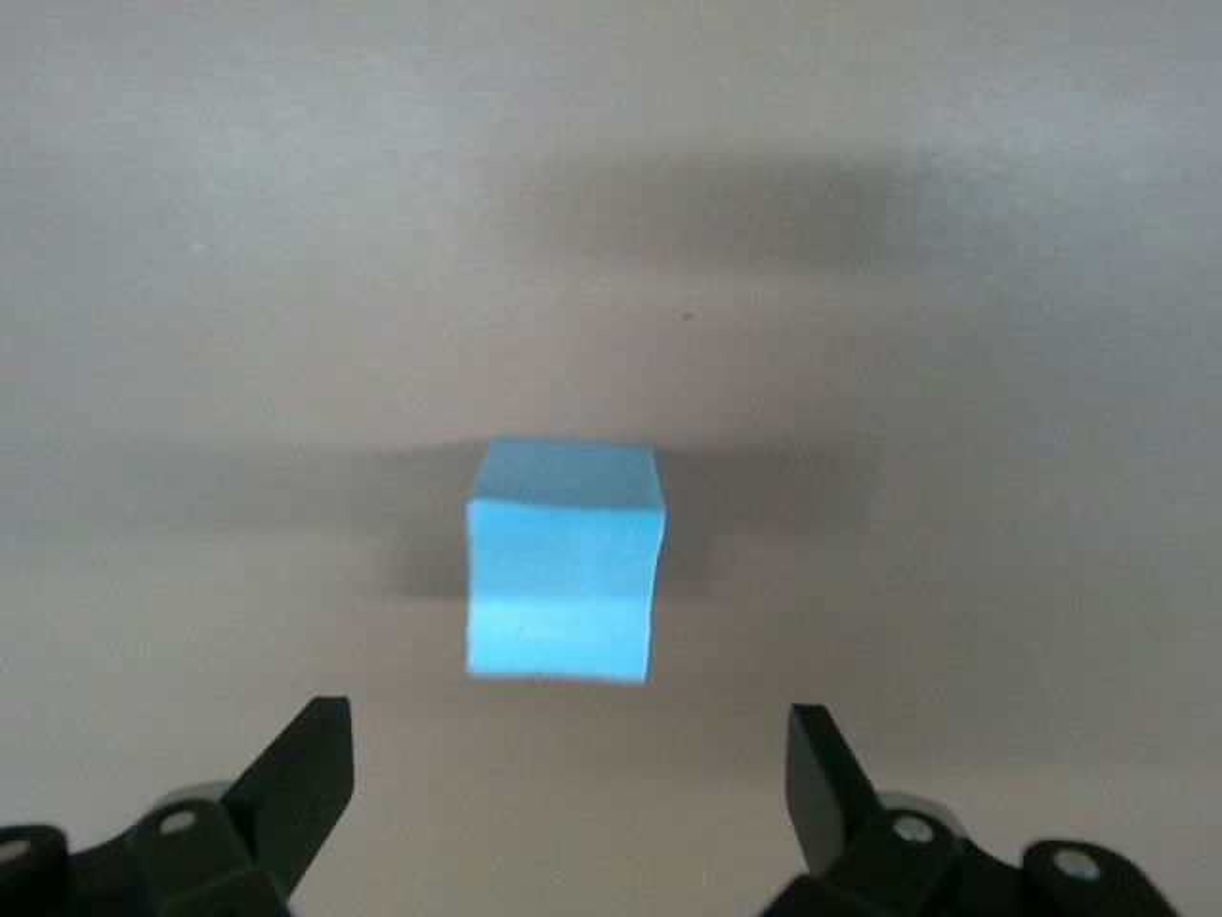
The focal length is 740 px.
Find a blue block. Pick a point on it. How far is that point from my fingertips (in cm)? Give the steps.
Where the fingertips would meet: at (570, 746), depth ≈ 16.4 cm
Blue block: at (566, 564), depth ≈ 22.5 cm
Forward = object depth - fingertip depth = 22.5 - 16.4 = 6.1 cm
Right of the fingertips ≈ -0.5 cm
Down from the fingertips ≈ -3.3 cm
Distance = √(forward² + right² + down²) = √(6.1² + (-0.5)² + (-3.3)²) = 7.0 cm
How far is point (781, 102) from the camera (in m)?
0.23
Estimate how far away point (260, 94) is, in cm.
22.3
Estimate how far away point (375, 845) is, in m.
0.33
